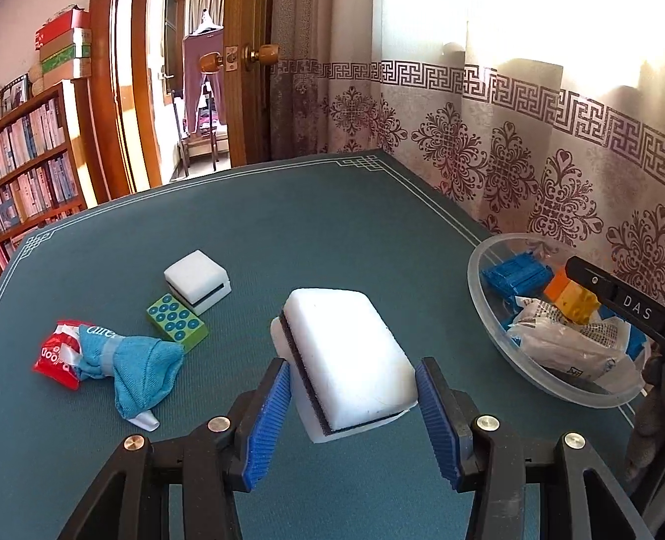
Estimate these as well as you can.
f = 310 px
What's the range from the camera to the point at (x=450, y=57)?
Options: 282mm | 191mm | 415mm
415mm
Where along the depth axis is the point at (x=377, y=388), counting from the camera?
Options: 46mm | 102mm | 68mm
102mm
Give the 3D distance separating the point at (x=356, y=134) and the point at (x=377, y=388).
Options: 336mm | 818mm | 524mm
818mm
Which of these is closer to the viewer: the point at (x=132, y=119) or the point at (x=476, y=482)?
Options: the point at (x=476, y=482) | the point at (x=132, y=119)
the point at (x=476, y=482)
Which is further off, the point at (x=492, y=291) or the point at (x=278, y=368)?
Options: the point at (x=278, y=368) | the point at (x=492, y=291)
the point at (x=492, y=291)
